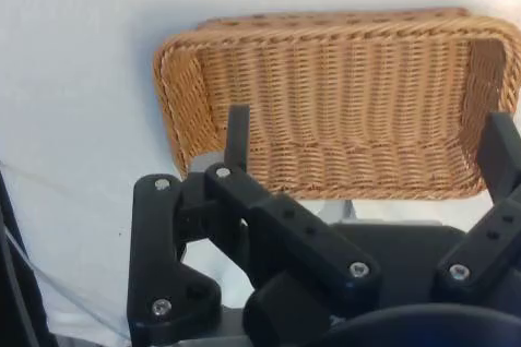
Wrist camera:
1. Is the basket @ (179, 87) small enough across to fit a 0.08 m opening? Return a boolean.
False
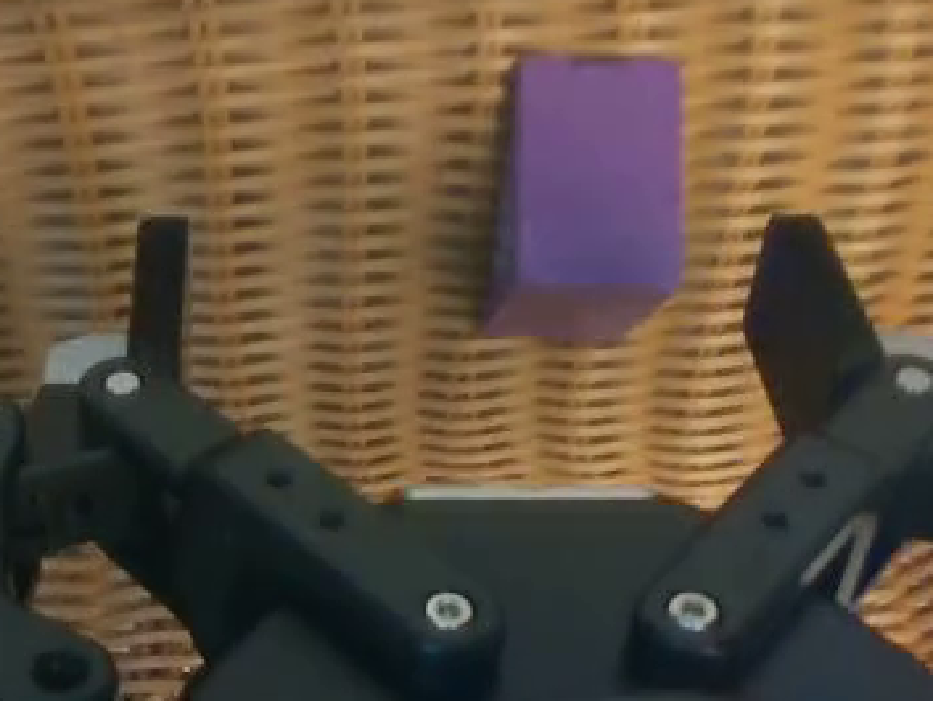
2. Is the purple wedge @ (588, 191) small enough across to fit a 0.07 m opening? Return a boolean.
True
